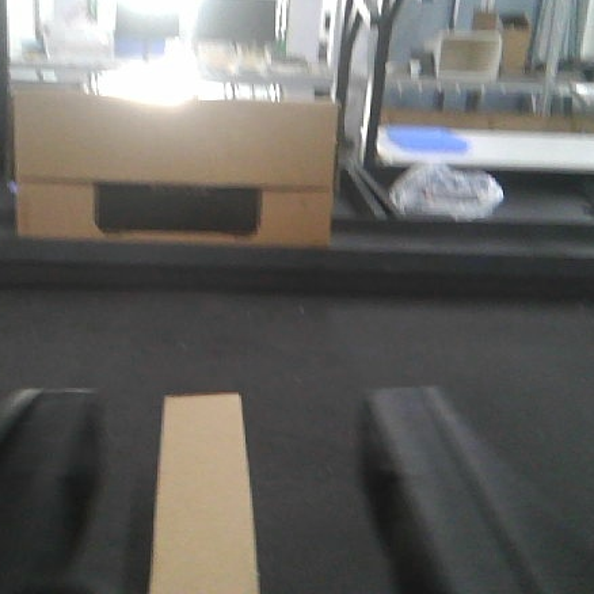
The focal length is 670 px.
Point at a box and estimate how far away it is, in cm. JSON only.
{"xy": [174, 167], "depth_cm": 96.0}
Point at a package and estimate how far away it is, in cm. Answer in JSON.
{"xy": [202, 498], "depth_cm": 39.1}
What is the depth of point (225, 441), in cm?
43.7
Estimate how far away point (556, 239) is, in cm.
123.1
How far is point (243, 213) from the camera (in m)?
0.988
